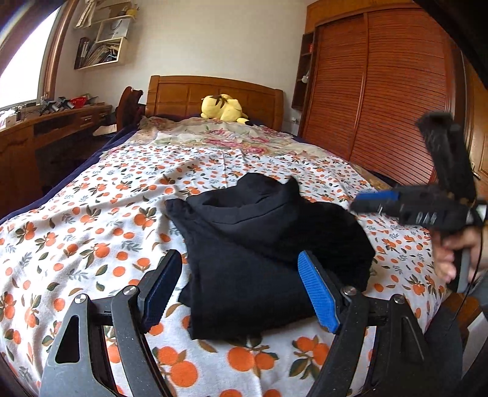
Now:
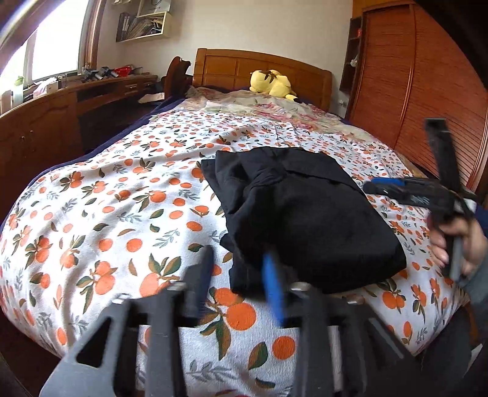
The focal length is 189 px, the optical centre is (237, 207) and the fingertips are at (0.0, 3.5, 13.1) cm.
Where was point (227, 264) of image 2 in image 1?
[169, 319]
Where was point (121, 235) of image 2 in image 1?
[71, 295]
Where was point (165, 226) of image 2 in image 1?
[109, 285]
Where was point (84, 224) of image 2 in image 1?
[40, 283]
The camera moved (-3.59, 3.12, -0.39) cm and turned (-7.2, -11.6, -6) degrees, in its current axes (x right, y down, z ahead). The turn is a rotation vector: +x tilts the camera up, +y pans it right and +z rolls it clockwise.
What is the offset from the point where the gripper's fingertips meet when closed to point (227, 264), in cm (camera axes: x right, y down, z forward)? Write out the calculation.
Same point in image 1: (169, 319)
Lens distortion: too large to triangulate
Depth ≈ 17.9 cm
Right of the camera ≈ -1.1 cm
Down from the camera ≈ 5.6 cm
Offset = (right, down, depth) − fingertips = (-1.1, 5.6, 17.9) − (0.0, 3.5, 13.1) = (-1.1, 2.1, 4.8) cm
Between the fingers? no
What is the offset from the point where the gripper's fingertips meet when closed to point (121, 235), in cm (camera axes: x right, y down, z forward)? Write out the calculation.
Same point in image 1: (71, 295)
Lens distortion: too large to triangulate
Depth ≈ 18.9 cm
Right of the camera ≈ -13.6 cm
Down from the camera ≈ 3.4 cm
Offset = (right, down, depth) − fingertips = (-13.6, 3.4, 18.9) − (0.0, 3.5, 13.1) = (-13.6, -0.1, 5.8) cm
Between the fingers? no
